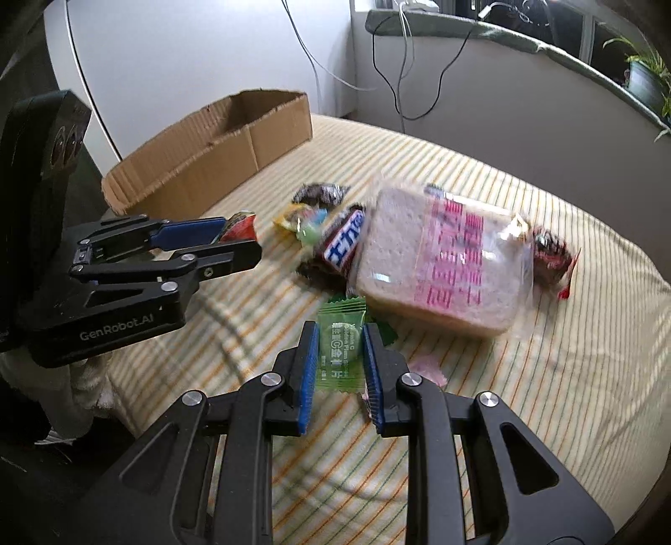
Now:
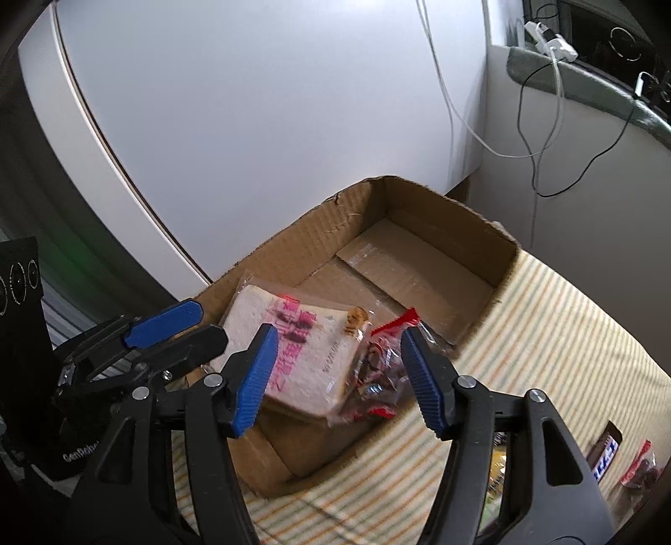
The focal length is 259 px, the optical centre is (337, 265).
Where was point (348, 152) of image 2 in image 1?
[224, 89]
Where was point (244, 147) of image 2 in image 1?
[158, 86]
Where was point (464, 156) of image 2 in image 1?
[333, 97]
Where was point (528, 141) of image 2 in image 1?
[387, 77]
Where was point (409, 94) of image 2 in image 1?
[271, 51]
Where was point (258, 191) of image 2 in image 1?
[164, 113]
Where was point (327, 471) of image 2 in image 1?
hidden
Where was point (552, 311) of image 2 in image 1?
[357, 139]
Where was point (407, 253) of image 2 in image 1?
hidden
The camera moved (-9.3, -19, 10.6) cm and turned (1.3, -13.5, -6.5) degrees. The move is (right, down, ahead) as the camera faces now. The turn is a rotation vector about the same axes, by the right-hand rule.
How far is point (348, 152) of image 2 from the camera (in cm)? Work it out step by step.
Match in image 1: (224, 89)
Lens distortion: too large to triangulate
Estimated depth: about 29.1 cm
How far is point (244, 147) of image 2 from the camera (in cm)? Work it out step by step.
Match in image 1: (158, 86)
Lens distortion: too large to triangulate
Estimated depth: about 21.0 cm
